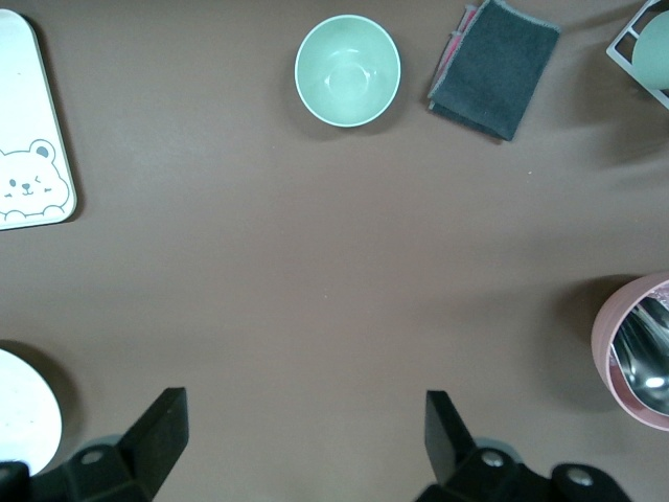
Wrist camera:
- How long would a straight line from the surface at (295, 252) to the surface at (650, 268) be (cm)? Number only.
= 47.6
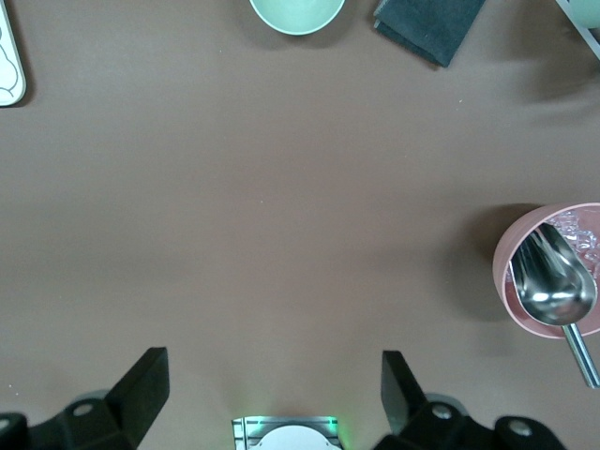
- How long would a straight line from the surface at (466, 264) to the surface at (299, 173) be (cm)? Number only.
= 30.0
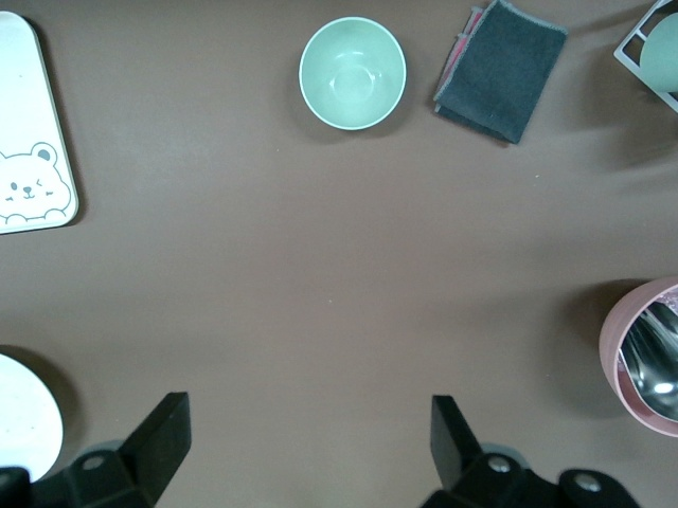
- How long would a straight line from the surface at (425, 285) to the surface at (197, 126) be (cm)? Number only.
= 36.4
